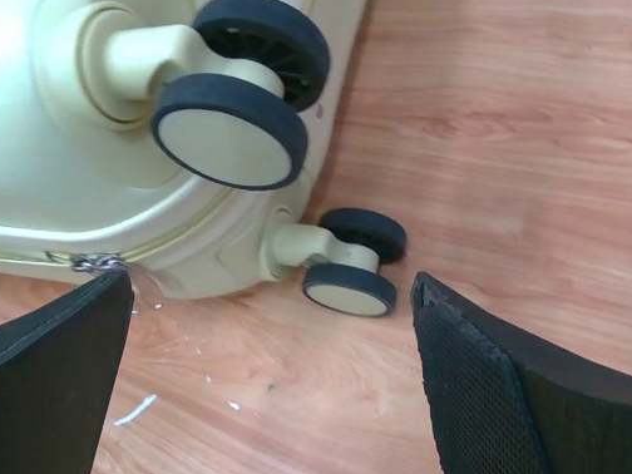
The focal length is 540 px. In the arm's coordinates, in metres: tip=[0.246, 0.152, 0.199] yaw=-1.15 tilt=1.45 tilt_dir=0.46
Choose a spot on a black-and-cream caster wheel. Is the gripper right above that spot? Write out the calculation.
Black-and-cream caster wheel: at (250, 25)
Where the gripper would land: (389, 425)
Error right in the image ≈ 0.002 m
Error up in the image ≈ 0.083 m
Image right, in the arm's axes = (cos(yaw), sin(yaw)) = (cos(-1.15), sin(-1.15)) = (0.408, -0.913)
Image up, in the arm's axes = (-sin(yaw), cos(yaw)) = (0.913, 0.408)
Move = error right * image right + error up * image up = 0.002 * (0.408, -0.913) + 0.083 * (0.913, 0.408) = (0.077, 0.032) m
Target = tip + move = (0.246, 0.152) + (0.077, 0.032) = (0.323, 0.184) m
Distance to move = sqrt(0.077^2 + 0.032^2) = 0.083 m
Lined up (within 0.02 m)? 0.083 >= 0.02, so no
